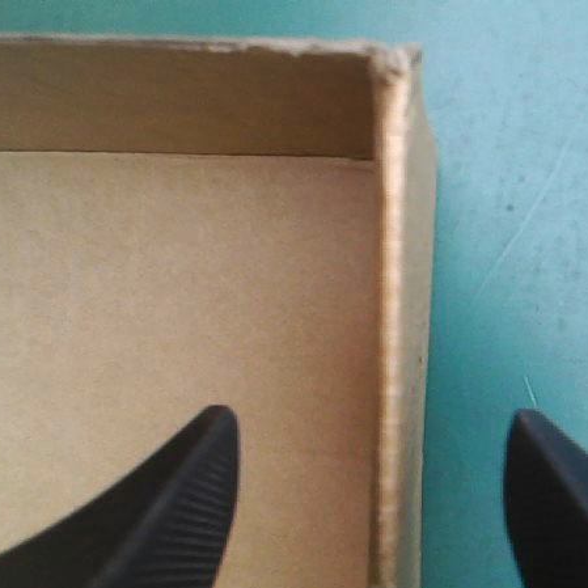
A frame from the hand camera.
gripper lateral delta to the box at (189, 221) = Left 5.7 centimetres
forward fingertip travel left to the box = 9.8 centimetres
Gripper-view vertical move to the box = Up
